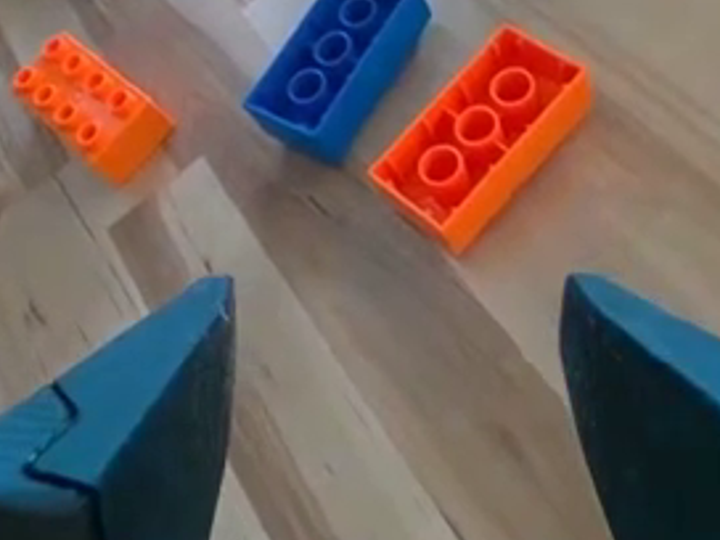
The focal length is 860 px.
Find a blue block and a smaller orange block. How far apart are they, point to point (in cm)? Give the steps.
Blue block: pixel (337, 62), depth ~ 28.5 cm
Smaller orange block: pixel (93, 107), depth ~ 31.8 cm
Difference in the image plane ~ 9.1 cm
Depth difference = 31.8 - 28.5 = 3.3 cm
Total distance = sqrt(difference in the image plane**2 + depth difference**2) = sqrt(9.1**2 + 3.3**2) = 9.7 cm
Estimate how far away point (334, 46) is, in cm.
29.2
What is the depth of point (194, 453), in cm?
8.3
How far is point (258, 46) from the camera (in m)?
0.33
